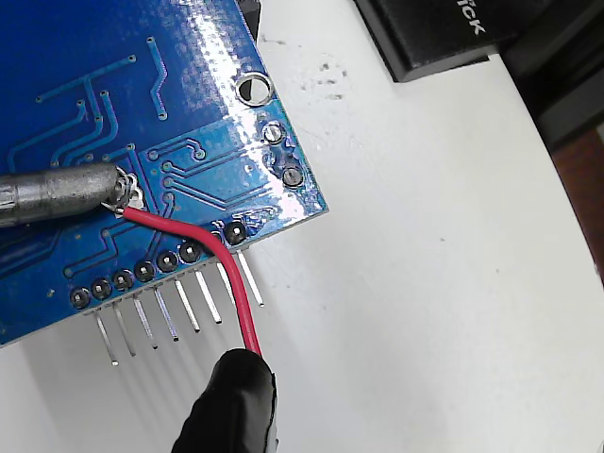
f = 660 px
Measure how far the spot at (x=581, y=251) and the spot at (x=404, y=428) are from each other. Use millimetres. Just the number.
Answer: 96
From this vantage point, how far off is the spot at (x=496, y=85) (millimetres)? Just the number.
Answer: 238
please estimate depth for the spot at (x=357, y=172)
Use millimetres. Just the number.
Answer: 223
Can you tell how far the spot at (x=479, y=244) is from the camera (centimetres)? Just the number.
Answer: 22.6
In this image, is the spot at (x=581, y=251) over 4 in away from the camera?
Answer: yep
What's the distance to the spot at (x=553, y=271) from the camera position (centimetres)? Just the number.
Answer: 22.9
